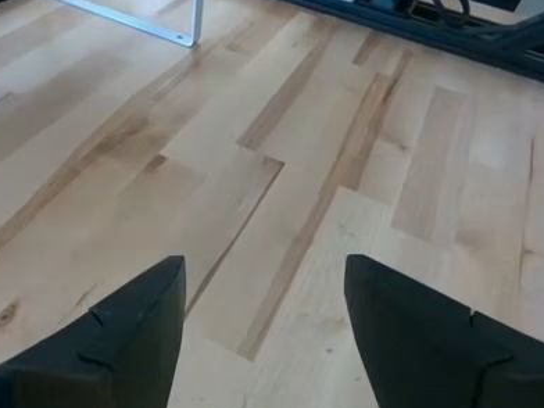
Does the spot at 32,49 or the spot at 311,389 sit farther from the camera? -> The spot at 32,49.
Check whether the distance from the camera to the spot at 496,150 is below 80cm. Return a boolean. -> True
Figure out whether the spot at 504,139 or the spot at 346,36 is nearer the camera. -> The spot at 504,139.
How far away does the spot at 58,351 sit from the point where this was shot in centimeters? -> ~5.9cm.
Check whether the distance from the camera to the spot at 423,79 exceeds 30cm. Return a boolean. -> True
